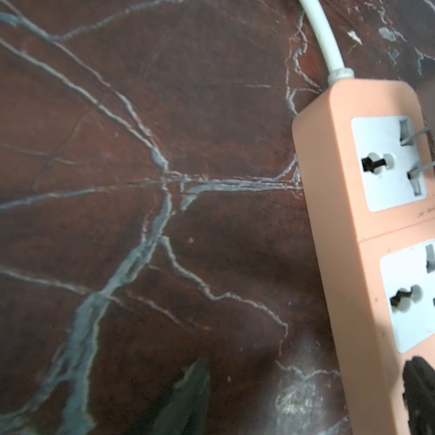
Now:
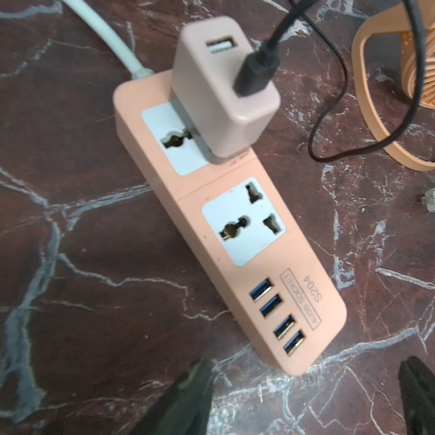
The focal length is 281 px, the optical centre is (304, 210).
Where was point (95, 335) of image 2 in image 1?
[173, 359]
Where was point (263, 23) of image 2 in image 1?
[430, 35]
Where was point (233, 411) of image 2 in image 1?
out of view
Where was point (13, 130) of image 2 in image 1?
[157, 66]
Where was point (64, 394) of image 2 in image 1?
[116, 433]
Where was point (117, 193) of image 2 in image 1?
[244, 180]
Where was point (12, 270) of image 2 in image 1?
[106, 240]
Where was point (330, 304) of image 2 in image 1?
out of view
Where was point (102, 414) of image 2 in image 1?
out of view
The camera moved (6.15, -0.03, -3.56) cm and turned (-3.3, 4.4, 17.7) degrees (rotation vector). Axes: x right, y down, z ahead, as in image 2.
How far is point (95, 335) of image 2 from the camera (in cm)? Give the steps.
Same point in image 1: (173, 359)
Lens distortion: small, but non-square pixels can throw off triangulation
Estimated depth ≈ 13.1 cm
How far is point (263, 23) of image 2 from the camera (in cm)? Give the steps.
Same point in image 1: (430, 35)
Lens distortion: small, but non-square pixels can throw off triangulation
Estimated depth ≈ 21.5 cm
